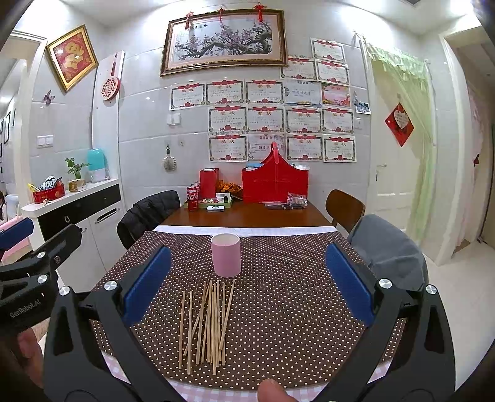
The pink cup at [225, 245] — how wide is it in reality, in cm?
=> 7.7 centimetres
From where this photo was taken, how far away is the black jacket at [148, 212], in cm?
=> 90.5 centimetres
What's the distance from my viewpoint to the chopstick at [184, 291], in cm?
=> 43.3 centimetres
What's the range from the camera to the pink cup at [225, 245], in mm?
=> 531 millimetres
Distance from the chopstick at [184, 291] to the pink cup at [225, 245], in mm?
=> 179 millimetres
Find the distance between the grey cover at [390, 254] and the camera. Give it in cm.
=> 49.6 centimetres
